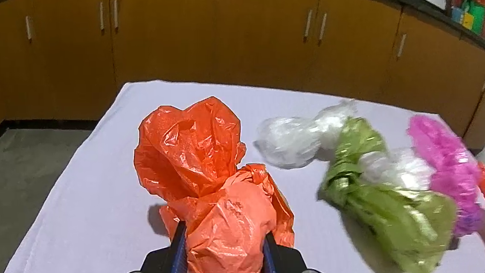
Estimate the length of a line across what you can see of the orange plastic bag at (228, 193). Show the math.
Real size ≈ 6.1 cm
Endpoints: (165, 225), (269, 174)
Apparent size = √((269 − 165)² + (225 − 174)²) = 116 px
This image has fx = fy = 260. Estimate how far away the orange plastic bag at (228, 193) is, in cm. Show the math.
Distance from the camera = focal length × real size ÷ apparent size = 260 × 6.1 ÷ 116 = 13.7 cm
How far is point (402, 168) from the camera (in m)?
0.199
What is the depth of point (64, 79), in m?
0.949
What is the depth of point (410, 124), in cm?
22.3
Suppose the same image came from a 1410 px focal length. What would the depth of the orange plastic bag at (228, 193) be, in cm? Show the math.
Distance from the camera = focal length × real size ÷ apparent size = 1410 × 6.1 ÷ 116 = 74.1 cm
